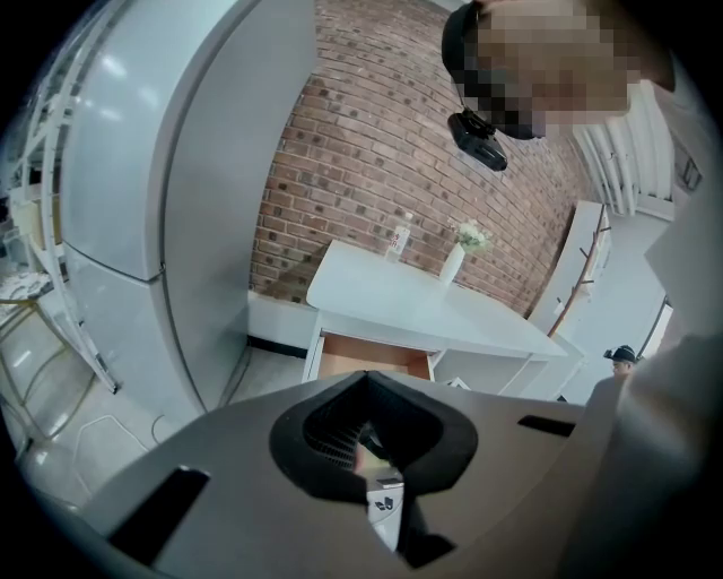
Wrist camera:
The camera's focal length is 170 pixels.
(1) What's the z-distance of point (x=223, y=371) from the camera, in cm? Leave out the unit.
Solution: 56.7
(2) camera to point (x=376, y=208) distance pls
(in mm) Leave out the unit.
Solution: 733
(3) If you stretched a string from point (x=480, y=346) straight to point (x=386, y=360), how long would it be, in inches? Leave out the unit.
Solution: 9.6
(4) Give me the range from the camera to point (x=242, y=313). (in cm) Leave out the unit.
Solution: 72.5
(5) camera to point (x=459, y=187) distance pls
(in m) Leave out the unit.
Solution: 0.725
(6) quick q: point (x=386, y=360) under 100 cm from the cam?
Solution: Yes
